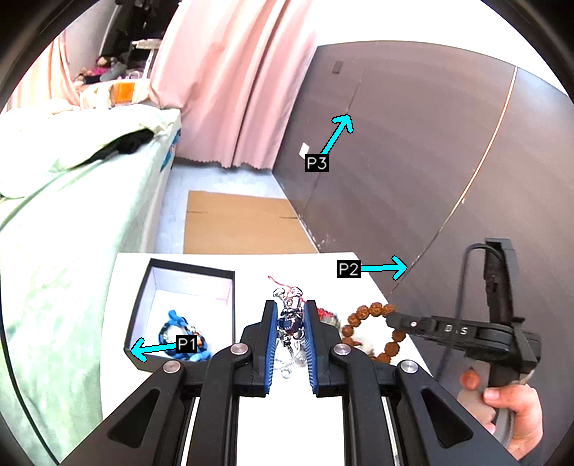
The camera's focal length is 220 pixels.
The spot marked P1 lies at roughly 14.0cm from the camera.
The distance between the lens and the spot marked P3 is 96.2cm.
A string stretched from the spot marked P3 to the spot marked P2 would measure 78.9cm.
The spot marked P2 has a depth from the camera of 70.9cm.
